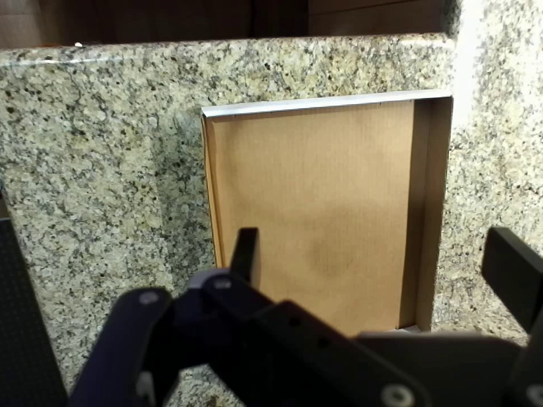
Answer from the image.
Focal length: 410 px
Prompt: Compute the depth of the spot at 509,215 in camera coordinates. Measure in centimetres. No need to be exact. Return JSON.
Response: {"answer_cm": 67}

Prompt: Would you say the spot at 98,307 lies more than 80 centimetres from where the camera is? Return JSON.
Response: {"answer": false}

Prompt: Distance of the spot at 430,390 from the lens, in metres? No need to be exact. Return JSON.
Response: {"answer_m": 0.08}

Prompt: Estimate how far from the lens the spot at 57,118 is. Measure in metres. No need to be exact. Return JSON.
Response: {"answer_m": 0.48}

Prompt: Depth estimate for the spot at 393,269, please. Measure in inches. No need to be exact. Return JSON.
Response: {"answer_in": 26}

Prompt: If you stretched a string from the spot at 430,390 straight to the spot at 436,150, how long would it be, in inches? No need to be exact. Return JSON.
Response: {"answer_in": 22}

